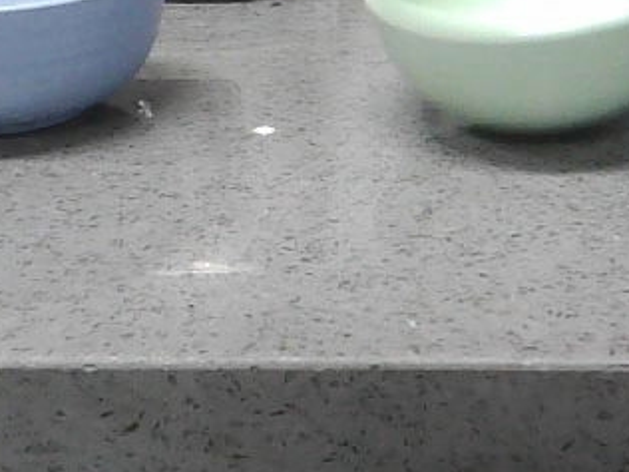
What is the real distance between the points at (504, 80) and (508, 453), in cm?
13.3
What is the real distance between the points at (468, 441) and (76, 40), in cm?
21.0
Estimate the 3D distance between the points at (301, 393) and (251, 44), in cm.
38.4
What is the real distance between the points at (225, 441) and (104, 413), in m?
0.031
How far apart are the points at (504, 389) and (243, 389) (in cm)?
6.5
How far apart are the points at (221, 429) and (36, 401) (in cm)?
4.7
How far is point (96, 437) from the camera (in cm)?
25.2
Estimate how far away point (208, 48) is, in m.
0.583
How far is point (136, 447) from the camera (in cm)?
25.3
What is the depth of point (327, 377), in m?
0.245
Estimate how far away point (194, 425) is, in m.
0.250
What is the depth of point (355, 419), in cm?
24.9
